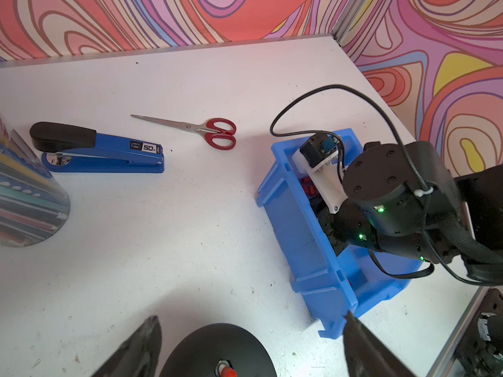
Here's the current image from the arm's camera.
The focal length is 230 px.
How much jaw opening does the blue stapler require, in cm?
The blue stapler: about 5.5 centimetres.
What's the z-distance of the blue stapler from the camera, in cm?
I'd say 29.1 centimetres.
